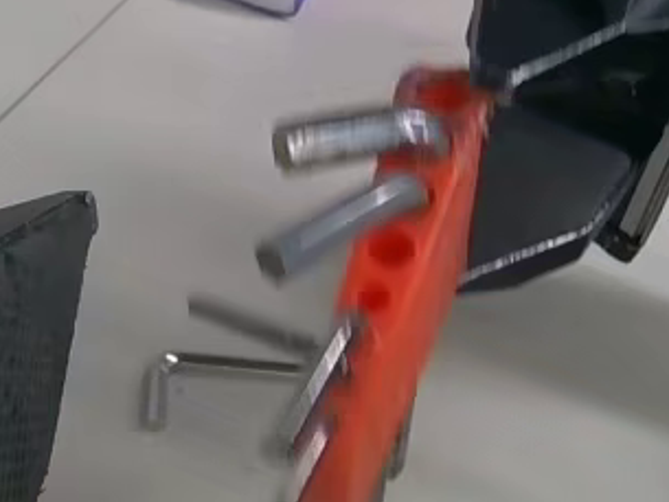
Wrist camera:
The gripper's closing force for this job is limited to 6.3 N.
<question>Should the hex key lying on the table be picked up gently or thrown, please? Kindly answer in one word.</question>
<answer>Gently</answer>
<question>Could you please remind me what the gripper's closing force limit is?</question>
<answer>6.3 N</answer>
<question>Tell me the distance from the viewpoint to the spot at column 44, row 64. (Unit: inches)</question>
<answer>Approximately 14.1 inches</answer>
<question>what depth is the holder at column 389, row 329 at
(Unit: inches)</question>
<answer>Approximately 3.5 inches</answer>
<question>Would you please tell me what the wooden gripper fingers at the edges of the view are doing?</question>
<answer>The gripper fingers are not wooden-looking but black, and one of them is against the holder.</answer>
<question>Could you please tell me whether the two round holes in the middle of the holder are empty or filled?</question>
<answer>They are empty.</answer>
